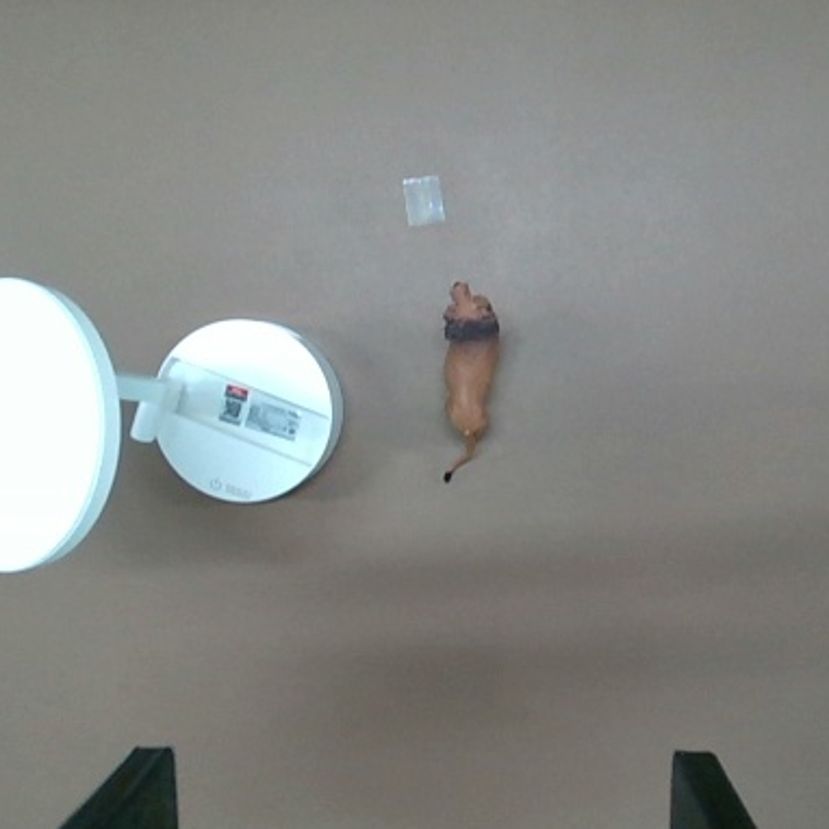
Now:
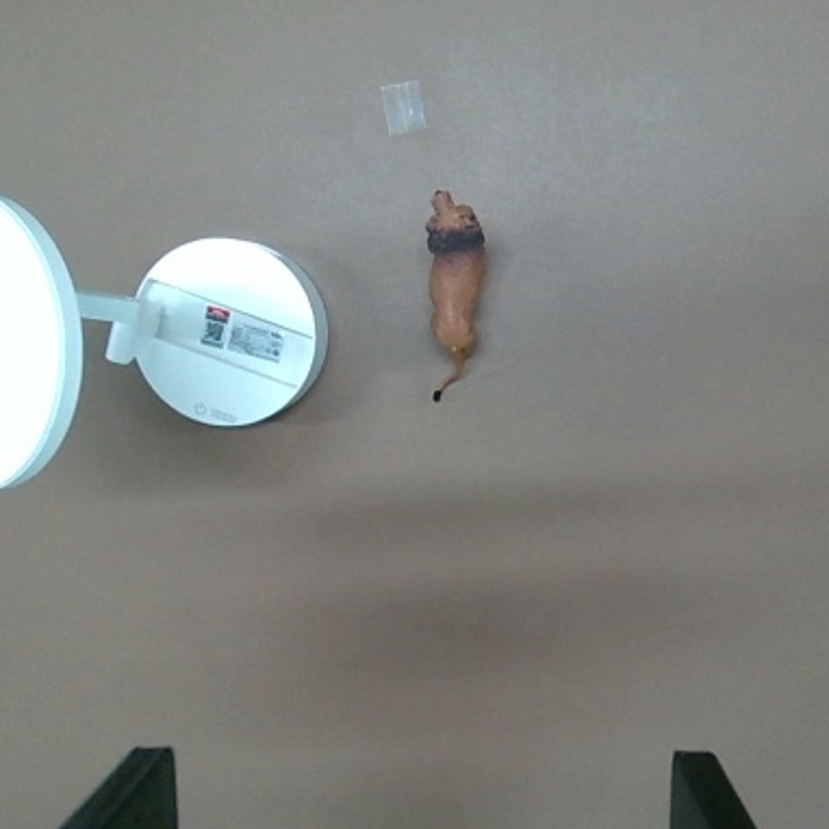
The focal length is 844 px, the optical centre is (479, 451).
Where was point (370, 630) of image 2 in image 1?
[373, 708]
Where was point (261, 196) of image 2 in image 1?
[283, 280]
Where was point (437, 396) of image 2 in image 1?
[447, 477]
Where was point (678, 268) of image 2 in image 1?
[684, 359]
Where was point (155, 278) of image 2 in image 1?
[177, 357]
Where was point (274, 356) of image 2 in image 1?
[290, 435]
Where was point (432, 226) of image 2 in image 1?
[450, 316]
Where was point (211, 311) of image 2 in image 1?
[230, 389]
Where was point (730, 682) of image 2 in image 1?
[732, 769]
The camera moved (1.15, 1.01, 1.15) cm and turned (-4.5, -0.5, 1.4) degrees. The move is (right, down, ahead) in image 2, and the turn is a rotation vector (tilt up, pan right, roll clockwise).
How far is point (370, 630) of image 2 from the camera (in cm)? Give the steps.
Match in image 1: (373, 708)
Lens distortion: small
With the camera's turn undone = (373, 708) rotated by (4.5, 0.5, -1.4) degrees = (388, 639)
Disparity in x = 388 - 370 = 18 px
Pixels from centre = 388 - 479 = -91 px
Depth = (focal length * move right - pixels from centre * move ahead) / disparity = (844 * 1.15 - (-91) * 1.15) / 18 = (970.6 - (-104.65)) / 18 = 1075.25 / 18 = 59.7 cm
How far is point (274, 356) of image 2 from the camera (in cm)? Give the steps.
Match in image 1: (290, 435)
Lens distortion: small
With the camera's turn undone = (290, 435) rotated by (4.5, 0.5, -1.4) degrees = (296, 373)
Disparity in x = 296 - 274 = 22 px
Pixels from centre = 296 - 479 = -183 px
Depth = (focal length * move right - pixels from centre * move ahead) / disparity = (844 * 1.15 - (-183) * 1.15) / 22 = (970.6 - (-210.45)) / 22 = 1181.05 / 22 = 53.7 cm
